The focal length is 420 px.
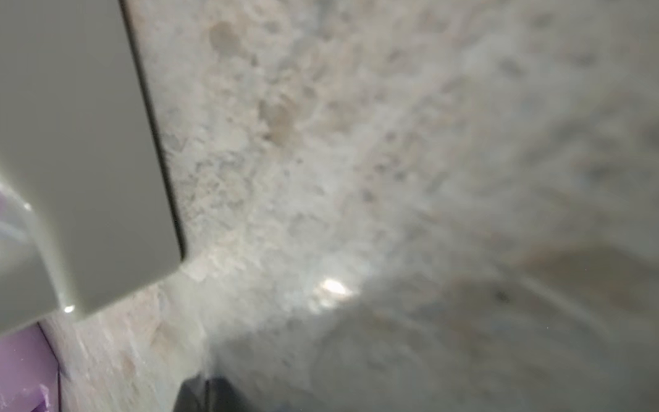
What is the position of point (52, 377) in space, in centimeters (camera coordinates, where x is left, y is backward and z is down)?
(15.3, -20.7, 9.1)

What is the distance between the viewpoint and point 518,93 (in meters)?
0.042

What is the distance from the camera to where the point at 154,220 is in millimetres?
75

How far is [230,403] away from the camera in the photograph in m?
0.087

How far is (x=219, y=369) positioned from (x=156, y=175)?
0.046 meters

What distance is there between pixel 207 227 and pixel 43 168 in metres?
0.031

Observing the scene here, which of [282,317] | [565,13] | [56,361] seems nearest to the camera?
[565,13]

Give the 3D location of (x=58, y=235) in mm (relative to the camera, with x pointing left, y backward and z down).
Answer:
(45, -61, 5)

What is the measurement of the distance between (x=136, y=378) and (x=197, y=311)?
0.066 m

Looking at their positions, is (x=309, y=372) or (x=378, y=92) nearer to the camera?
(x=378, y=92)

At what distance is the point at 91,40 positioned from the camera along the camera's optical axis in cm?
5.9

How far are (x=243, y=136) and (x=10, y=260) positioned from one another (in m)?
0.045

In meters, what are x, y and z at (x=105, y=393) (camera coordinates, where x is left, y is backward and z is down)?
(0.097, -0.169, 0.078)

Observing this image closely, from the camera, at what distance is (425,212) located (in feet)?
0.168

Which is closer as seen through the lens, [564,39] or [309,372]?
[564,39]

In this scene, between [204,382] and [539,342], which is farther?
[204,382]

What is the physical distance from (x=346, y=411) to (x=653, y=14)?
0.060 metres

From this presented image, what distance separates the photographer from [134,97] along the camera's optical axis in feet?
0.220

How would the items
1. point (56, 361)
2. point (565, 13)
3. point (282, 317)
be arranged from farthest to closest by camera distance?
point (56, 361), point (282, 317), point (565, 13)

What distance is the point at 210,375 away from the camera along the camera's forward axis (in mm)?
99

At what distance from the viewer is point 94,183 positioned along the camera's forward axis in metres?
0.064

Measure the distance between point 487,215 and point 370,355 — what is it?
0.027 m

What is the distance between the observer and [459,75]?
43 millimetres
